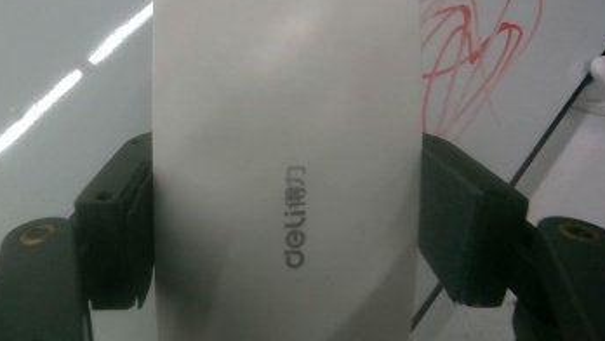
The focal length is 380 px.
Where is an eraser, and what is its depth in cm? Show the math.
Pixel: (287, 140)
Endpoints: (153, 132), (419, 132)
Size in pixels = 419 - 153 = 266 px
Actual size ≈ 6.0 cm
Distance = focal length × actual size / size in pixels = 380 × 6.0 / 266 = 8.6 cm
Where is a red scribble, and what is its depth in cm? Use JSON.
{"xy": [478, 46], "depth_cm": 17.2}
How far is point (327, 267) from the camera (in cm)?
8.4
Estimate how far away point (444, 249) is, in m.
0.08
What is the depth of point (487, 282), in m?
0.07
